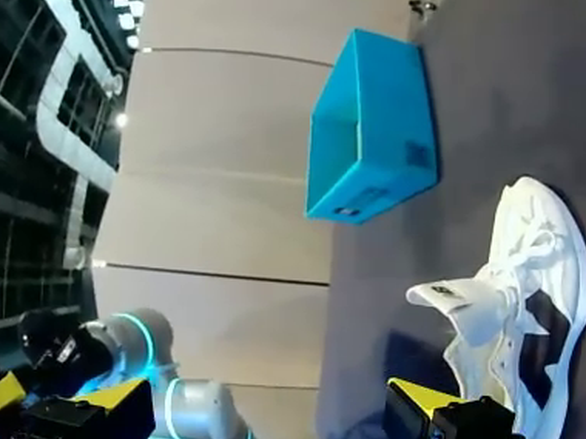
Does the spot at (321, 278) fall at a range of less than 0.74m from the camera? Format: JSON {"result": false}
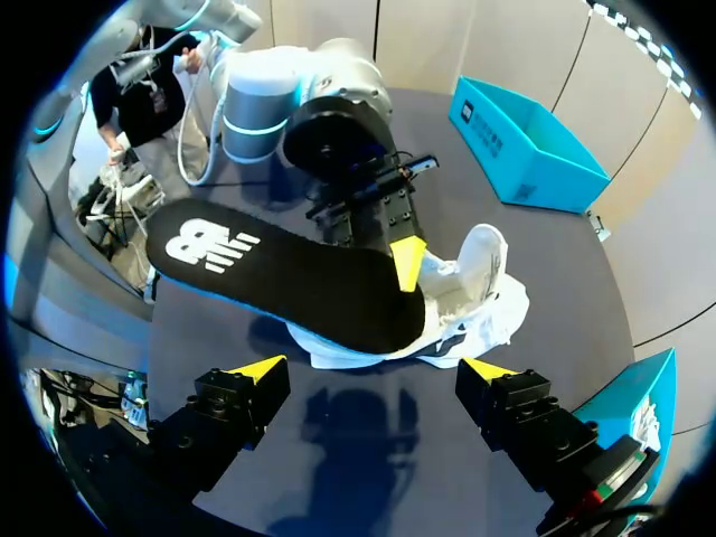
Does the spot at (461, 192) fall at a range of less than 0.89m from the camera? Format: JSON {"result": true}
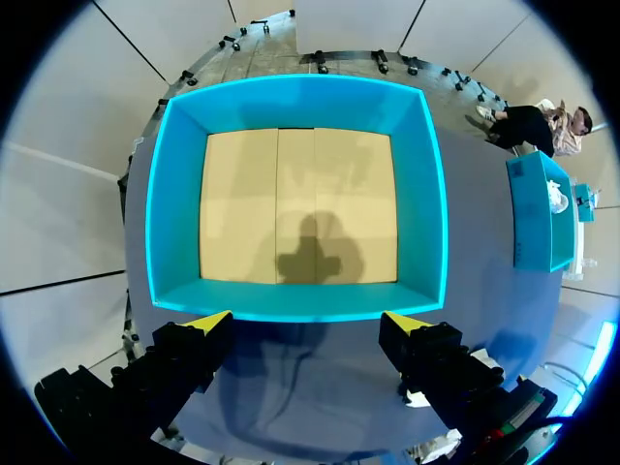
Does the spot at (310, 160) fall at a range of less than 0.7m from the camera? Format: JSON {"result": true}
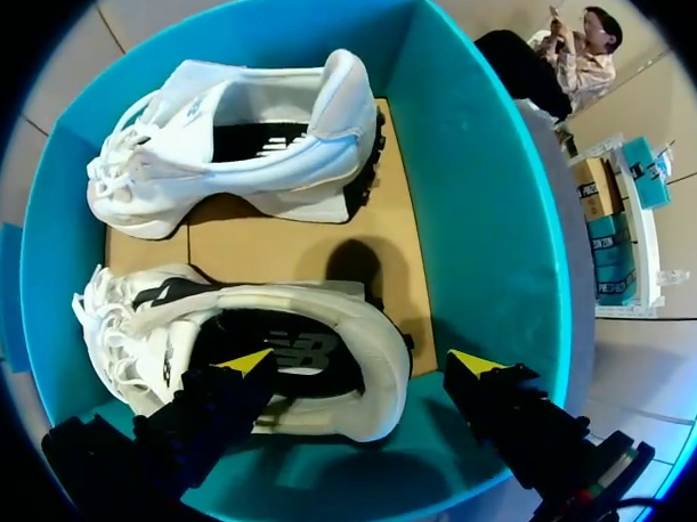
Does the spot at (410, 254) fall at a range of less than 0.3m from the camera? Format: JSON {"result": true}
